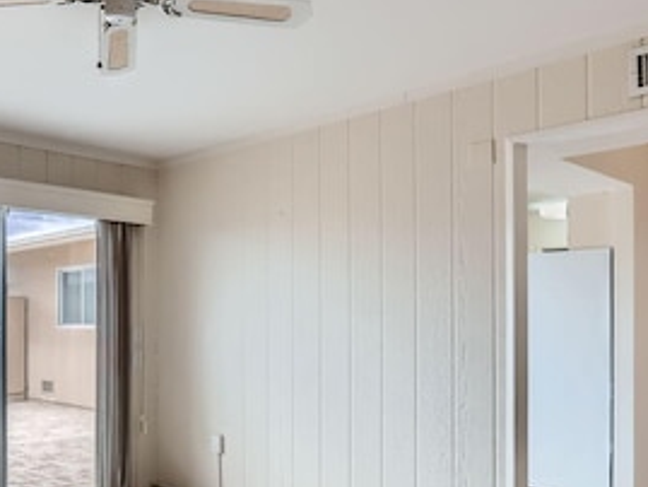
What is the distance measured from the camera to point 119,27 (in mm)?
2231

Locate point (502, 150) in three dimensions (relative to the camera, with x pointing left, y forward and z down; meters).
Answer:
(-0.80, 3.57, -0.42)

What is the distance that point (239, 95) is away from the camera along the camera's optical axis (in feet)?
12.1

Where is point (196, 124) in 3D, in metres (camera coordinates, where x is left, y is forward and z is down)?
(0.81, 4.16, -0.72)

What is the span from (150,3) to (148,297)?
3.06 metres

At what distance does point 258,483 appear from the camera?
14.0 ft

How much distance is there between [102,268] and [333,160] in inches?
70.8

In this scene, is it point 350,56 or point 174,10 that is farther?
point 350,56

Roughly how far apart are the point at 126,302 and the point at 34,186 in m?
1.09

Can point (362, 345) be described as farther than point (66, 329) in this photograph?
No

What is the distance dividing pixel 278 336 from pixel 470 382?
1.28 m

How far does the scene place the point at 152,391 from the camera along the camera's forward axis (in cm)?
485

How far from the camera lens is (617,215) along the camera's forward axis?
17.6 feet

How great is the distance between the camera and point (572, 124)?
336 cm

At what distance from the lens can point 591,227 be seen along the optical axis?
5732 millimetres

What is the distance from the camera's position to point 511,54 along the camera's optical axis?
3406 millimetres

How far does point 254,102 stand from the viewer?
12.6 feet

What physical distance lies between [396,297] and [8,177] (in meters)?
2.52

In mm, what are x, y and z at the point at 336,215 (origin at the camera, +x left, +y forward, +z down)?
(-34, 4093, -145)

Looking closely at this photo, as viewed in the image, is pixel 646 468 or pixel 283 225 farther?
pixel 646 468

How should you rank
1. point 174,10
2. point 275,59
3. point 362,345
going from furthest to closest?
point 362,345, point 275,59, point 174,10

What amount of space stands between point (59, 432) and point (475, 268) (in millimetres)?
3098

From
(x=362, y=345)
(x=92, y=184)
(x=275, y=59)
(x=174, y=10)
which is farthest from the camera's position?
(x=92, y=184)
